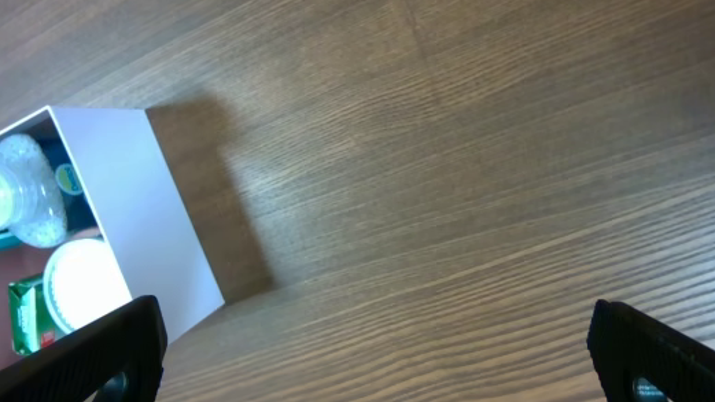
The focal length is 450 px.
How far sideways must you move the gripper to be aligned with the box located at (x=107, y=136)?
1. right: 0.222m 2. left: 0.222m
2.
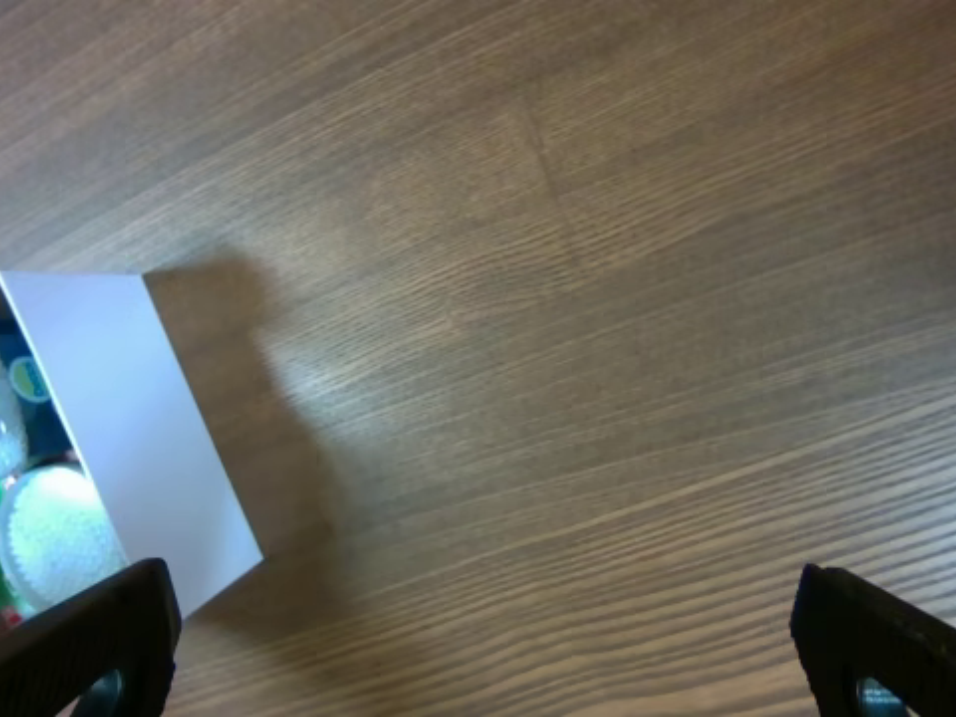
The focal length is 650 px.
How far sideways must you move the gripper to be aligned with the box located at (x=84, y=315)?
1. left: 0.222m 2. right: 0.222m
1.
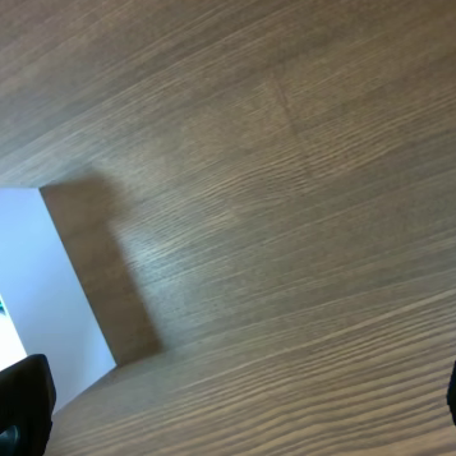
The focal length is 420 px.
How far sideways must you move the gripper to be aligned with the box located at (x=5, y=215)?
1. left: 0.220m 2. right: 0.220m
1.
